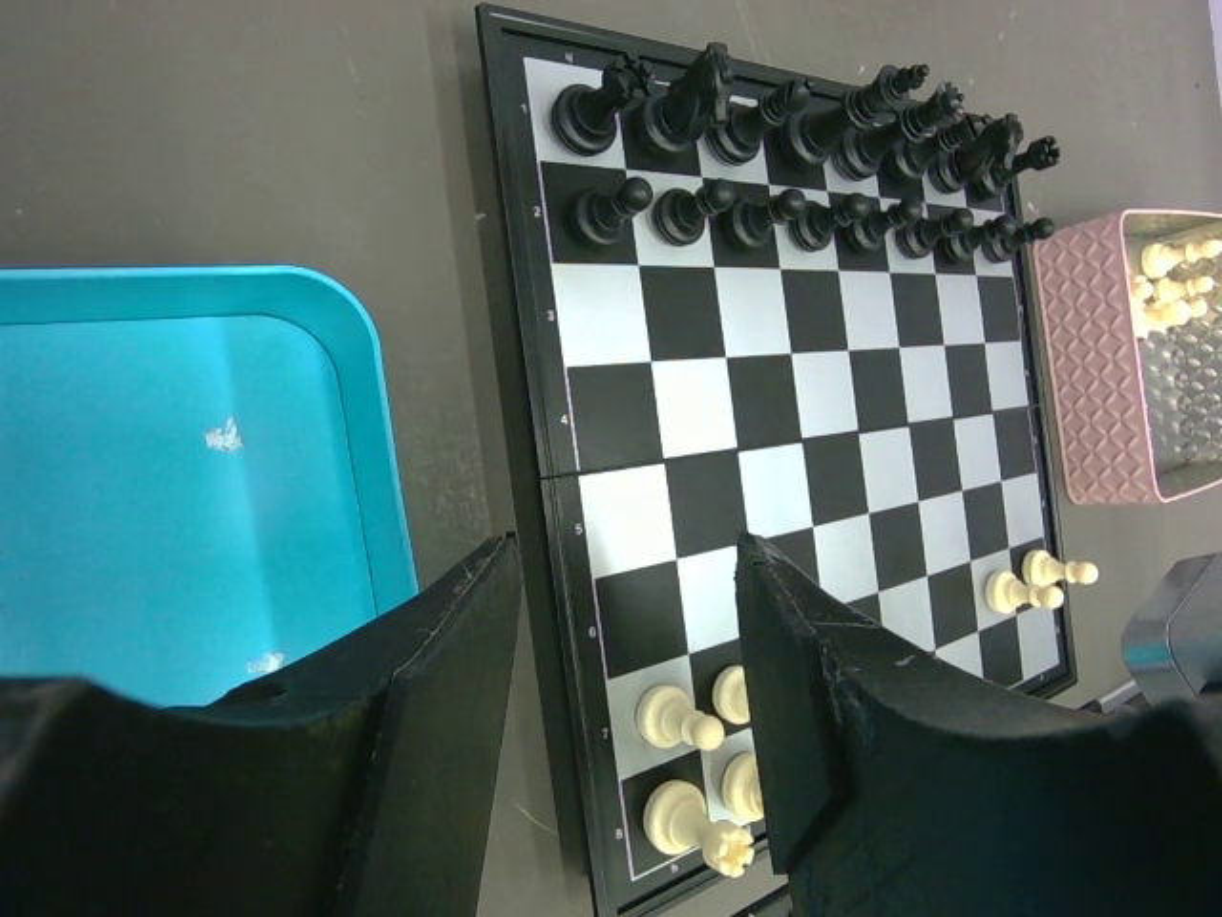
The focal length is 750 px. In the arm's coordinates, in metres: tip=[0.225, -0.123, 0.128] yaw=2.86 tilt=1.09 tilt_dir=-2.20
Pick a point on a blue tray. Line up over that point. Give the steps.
Blue tray: at (191, 478)
Where the gripper would land: (440, 554)
Gap right in the picture ≈ -0.074 m
Gap up in the picture ≈ 0.021 m
Picture right, in the arm's axes = (cos(yaw), sin(yaw)) = (cos(2.86), sin(2.86)) = (-0.961, 0.278)
Picture up, in the arm's axes = (-sin(yaw), cos(yaw)) = (-0.278, -0.961)
Move = gap right × picture right + gap up × picture up = -0.074 × (-0.961, 0.278) + 0.021 × (-0.278, -0.961) = (0.065, -0.041) m
Goal = tip + move = (0.225, -0.123) + (0.065, -0.041) = (0.290, -0.164) m
Distance to move = √(0.065² + (-0.041)²) = 0.077 m
Lined up to begin with (within 0.02 m)? 0.077 ≥ 0.02, so no
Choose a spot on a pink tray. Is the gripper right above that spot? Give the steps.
Pink tray: at (1098, 363)
Where the gripper would land: (440, 554)
Gap right in the picture ≈ 0.382 m
Gap up in the picture ≈ 0.107 m
Picture right, in the arm's axes = (cos(yaw), sin(yaw)) = (cos(2.86), sin(2.86)) = (-0.961, 0.278)
Picture up, in the arm's axes = (-sin(yaw), cos(yaw)) = (-0.278, -0.961)
Move = gap right × picture right + gap up × picture up = 0.382 × (-0.961, 0.278) + 0.107 × (-0.278, -0.961) = (-0.397, 0.003) m
Goal = tip + move = (0.225, -0.123) + (-0.397, 0.003) = (-0.172, -0.120) m
Distance to move = √((-0.397)² + 0.003²) = 0.397 m
Lined up (within 0.02 m)? 0.397 ≥ 0.02, so no
